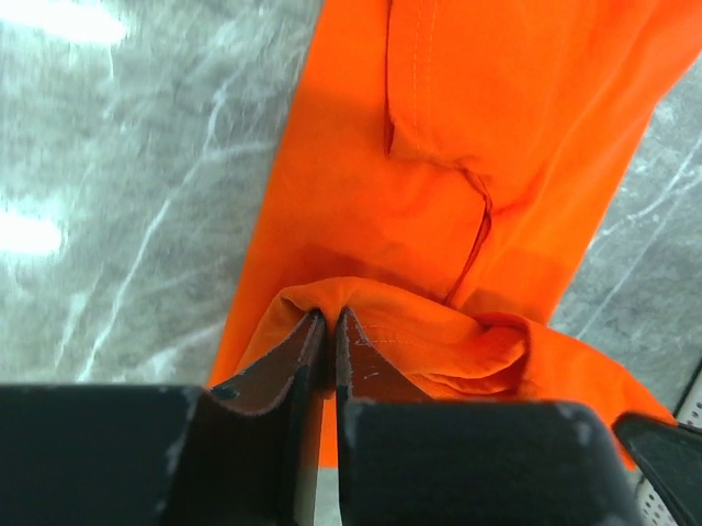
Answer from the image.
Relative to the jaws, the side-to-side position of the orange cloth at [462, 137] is 54 millimeters right.
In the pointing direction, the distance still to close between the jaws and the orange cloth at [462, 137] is 80 millimeters.
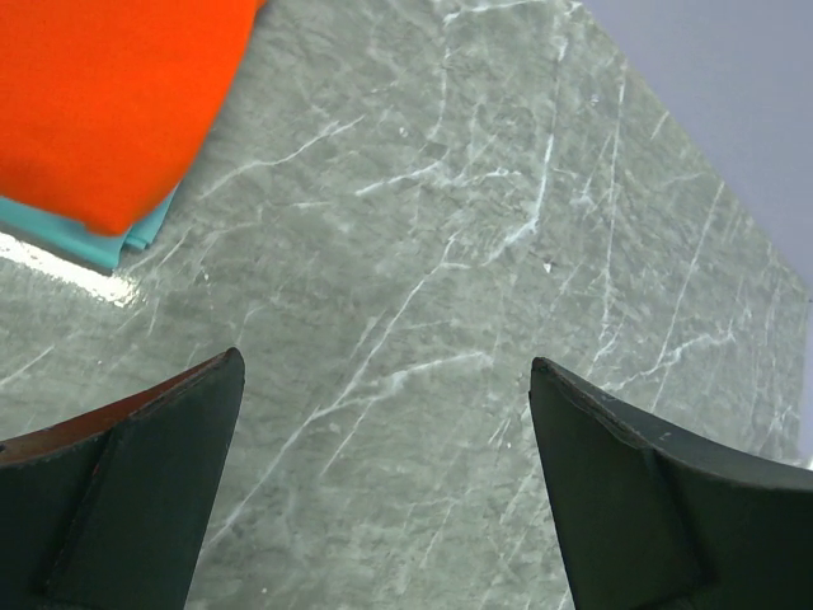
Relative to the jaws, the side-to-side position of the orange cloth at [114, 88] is 127 millimeters left.
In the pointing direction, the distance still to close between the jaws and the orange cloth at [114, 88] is 135 millimeters.
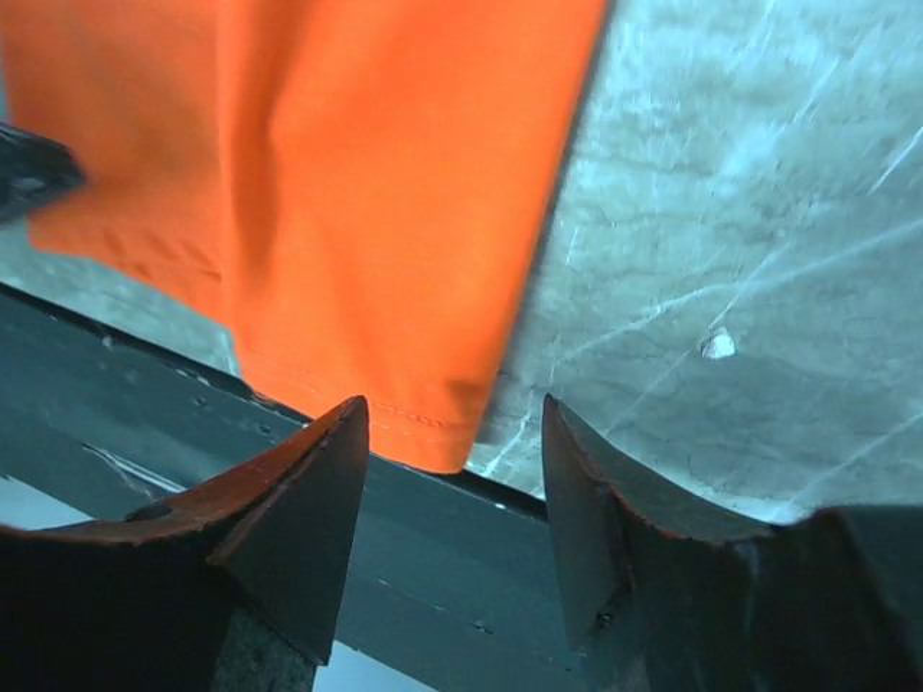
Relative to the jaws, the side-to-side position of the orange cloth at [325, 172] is 37 millimeters left.
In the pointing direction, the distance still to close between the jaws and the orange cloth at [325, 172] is 59 millimeters.
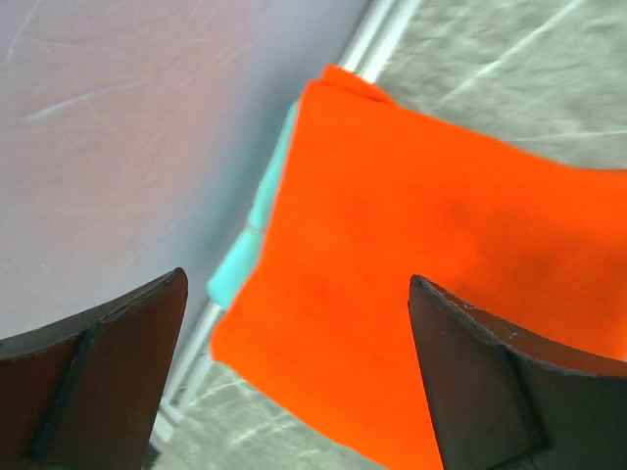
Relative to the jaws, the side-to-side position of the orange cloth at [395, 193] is 56 millimeters right.
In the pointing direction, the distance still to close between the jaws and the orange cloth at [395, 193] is 92 millimeters.
